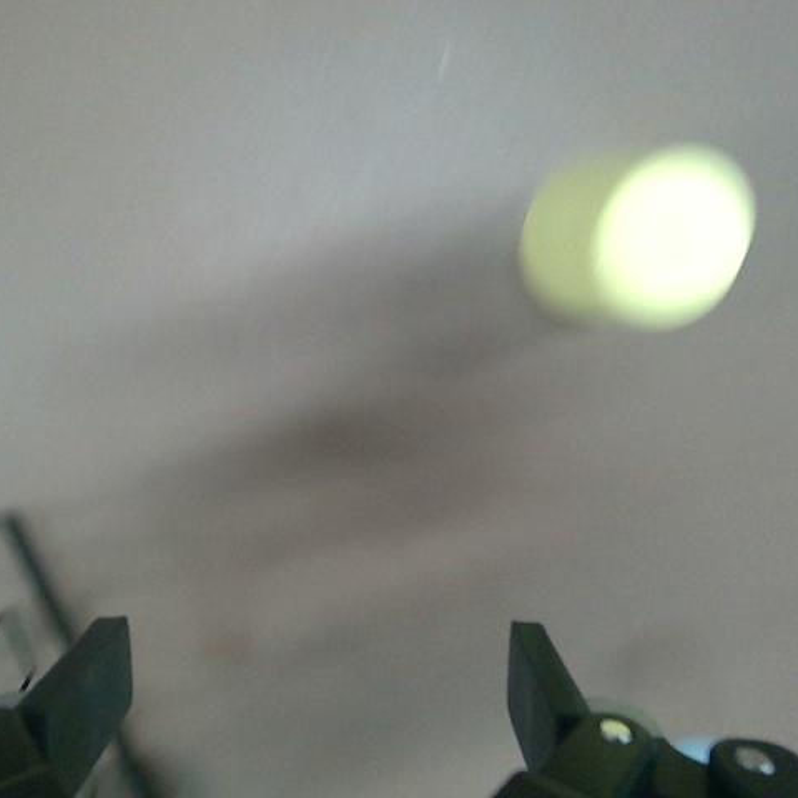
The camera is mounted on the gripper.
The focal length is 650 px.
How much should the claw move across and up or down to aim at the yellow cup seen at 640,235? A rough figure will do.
Right: 11 centimeters, up: 11 centimeters.
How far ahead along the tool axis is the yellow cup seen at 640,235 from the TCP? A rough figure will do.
Around 7 centimeters.
